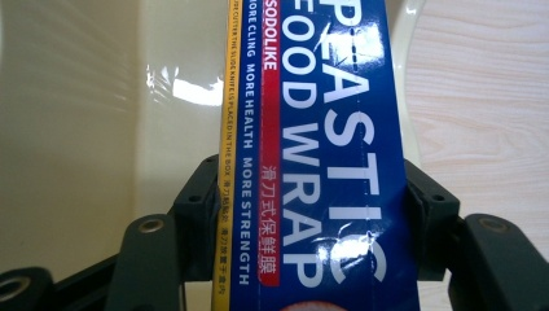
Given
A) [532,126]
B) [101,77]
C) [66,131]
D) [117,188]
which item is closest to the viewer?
[66,131]

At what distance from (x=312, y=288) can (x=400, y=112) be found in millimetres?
250

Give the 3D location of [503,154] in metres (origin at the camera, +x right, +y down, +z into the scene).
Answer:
(0.254, -0.001, 0.310)

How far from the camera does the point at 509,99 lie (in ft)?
1.006

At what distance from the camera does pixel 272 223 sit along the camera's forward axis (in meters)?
0.082

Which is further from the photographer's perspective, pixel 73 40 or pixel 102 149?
pixel 102 149

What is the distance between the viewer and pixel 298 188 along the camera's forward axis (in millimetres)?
85

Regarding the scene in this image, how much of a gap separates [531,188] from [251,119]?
0.383 m

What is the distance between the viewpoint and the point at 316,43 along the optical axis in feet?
0.323

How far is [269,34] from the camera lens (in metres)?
0.099

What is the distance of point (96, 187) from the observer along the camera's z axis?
0.567ft

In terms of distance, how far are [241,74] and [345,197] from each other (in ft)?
0.171

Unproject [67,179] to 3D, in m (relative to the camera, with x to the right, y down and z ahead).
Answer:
(-0.106, 0.012, 0.143)

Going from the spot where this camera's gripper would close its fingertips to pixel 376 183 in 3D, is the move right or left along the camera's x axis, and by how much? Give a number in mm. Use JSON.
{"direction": "right", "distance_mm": 22}

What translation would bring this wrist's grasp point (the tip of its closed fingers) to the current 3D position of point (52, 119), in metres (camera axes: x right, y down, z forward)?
(-0.113, -0.024, 0.016)

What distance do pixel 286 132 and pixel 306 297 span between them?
0.048m

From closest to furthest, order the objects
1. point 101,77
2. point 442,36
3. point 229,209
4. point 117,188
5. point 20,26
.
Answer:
point 229,209, point 20,26, point 101,77, point 117,188, point 442,36

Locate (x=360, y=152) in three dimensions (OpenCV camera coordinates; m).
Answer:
(0.027, -0.001, 0.088)

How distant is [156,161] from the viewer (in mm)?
242

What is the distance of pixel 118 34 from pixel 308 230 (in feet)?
0.659

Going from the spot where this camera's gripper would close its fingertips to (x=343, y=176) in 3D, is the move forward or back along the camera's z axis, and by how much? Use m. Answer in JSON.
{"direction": "back", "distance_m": 0.027}

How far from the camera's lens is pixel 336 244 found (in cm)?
8.1

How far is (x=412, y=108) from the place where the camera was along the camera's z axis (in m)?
0.286

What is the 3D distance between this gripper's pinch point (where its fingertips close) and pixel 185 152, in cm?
16.1

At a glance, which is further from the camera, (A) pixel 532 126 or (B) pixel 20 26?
(A) pixel 532 126

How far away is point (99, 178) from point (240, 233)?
139mm
